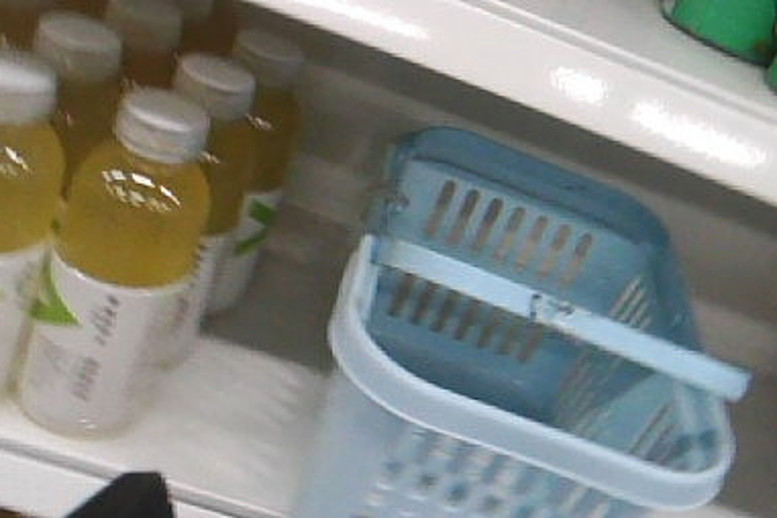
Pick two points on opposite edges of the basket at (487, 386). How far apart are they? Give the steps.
Physical size ~ 19.1 cm
Opposite edges: (331, 333), (727, 469)
Apparent size = sqrt((727 - 331)**2 + (469 - 333)**2) = 419 px
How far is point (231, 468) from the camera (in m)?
0.554
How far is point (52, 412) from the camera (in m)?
0.512
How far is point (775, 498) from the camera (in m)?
0.748
